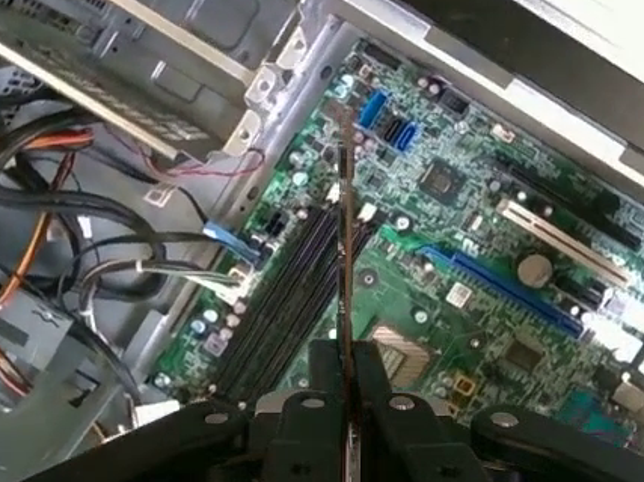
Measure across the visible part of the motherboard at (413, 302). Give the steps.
True size ≈ 24.7 cm
Edge pixels: (257, 207), (629, 434)
Size in pixels = sqrt((629 - 257)^2 + (434 - 207)^2) = 436 px
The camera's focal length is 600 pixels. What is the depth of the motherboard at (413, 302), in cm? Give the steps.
Depth = focal length * true size / size in pixels = 600 * 24.7 / 436 = 34.0 cm
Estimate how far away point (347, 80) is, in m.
0.337
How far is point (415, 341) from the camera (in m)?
0.358
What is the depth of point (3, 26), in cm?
24.5
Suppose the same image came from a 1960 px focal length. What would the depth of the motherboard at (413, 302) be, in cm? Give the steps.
Depth = focal length * true size / size in pixels = 1960 * 24.7 / 436 = 111.0 cm
